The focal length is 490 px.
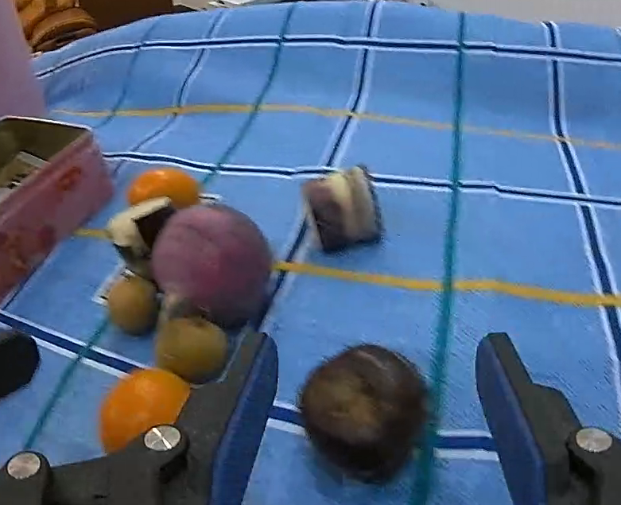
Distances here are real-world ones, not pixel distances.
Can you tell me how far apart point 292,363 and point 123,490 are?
12.7 cm

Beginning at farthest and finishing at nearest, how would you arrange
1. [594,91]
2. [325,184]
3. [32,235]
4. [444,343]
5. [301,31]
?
[301,31] → [594,91] → [32,235] → [325,184] → [444,343]

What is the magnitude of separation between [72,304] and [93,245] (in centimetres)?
4.9

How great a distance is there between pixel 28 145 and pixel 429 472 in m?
0.380

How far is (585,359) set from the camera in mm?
170

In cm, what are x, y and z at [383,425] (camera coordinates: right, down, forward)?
(2.2, 5.4, 14.4)

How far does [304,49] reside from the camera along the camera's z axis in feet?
1.281

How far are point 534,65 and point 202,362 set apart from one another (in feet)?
1.026

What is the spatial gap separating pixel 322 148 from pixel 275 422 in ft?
0.639

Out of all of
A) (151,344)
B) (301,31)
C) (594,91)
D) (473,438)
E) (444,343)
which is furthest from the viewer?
(301,31)

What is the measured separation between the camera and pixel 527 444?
77mm

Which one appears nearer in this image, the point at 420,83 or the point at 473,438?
the point at 473,438

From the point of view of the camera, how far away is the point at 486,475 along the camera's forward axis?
0.472 feet

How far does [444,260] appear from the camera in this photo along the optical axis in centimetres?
22.6

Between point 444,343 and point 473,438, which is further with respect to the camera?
point 444,343

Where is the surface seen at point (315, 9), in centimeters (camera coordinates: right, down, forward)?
(0.0, -21.7, 40.0)

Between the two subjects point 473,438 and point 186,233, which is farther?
point 186,233

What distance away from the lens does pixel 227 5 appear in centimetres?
217.3

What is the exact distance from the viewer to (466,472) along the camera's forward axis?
0.479ft

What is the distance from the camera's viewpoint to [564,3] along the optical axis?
1134 millimetres

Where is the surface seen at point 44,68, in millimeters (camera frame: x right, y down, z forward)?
(-340, -219, 515)

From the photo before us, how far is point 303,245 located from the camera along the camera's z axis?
0.249m

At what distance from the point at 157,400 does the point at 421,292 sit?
12.2cm
